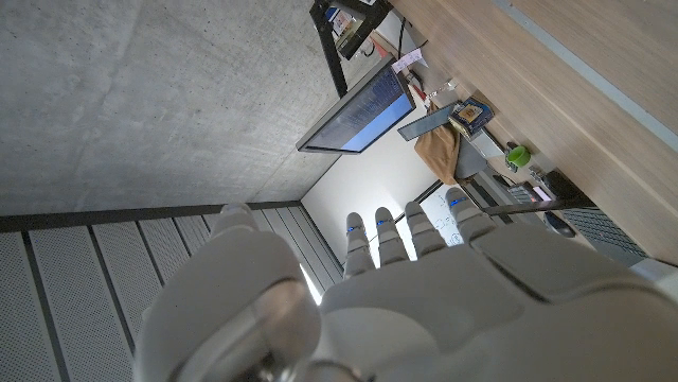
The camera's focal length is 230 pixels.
Along the viewing direction, how far away is pixel (270, 42)? 1.145m
Pixel (107, 169) vs pixel (99, 42), which is nearer the lens? Pixel (99, 42)
Is pixel (503, 58) located more distant from the camera compared to pixel (561, 81)? (yes/no) Yes
distance from camera to pixel (540, 141)? 0.450m
What's the camera depth reading for pixel (551, 107)? 0.348m
